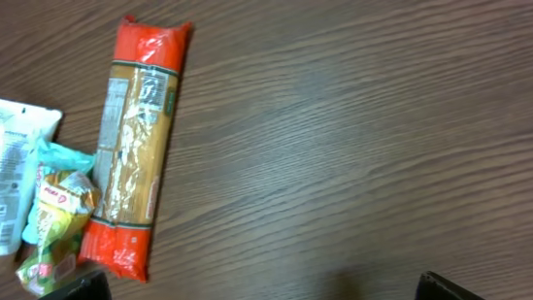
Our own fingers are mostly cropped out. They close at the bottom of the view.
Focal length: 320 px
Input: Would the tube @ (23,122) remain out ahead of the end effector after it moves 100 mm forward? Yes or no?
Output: Yes
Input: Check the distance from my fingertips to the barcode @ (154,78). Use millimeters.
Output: 318 mm.
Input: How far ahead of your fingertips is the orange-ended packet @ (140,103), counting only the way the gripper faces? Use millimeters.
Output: 280 mm ahead.
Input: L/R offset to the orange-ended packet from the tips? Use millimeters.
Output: 137 mm to the left, more or less.
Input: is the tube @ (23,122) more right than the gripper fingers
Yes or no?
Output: No
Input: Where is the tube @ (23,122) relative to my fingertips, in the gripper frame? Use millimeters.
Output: It's 290 mm to the left, 30 mm down and 295 mm forward in the gripper's frame.
